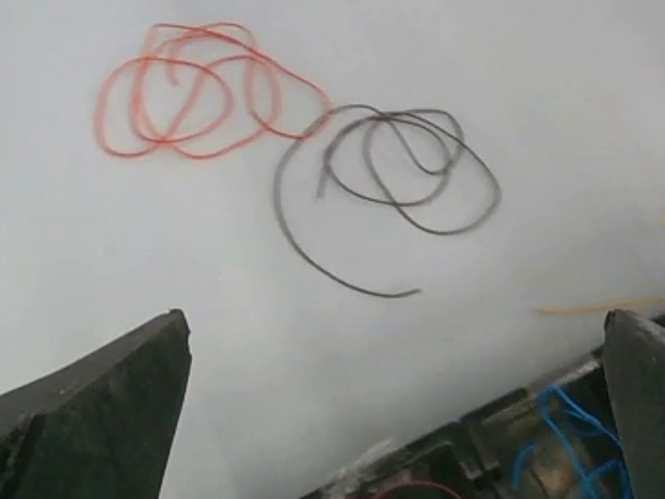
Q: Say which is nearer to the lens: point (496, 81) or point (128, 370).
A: The nearer one is point (128, 370).
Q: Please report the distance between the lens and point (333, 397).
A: About 45.8 centimeters from the camera.
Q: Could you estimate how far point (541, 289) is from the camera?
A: Point (541, 289) sits about 49.2 centimeters away.
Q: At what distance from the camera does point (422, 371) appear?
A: 46.6 centimeters.
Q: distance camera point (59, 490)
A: It's roughly 9.6 centimeters from the lens.
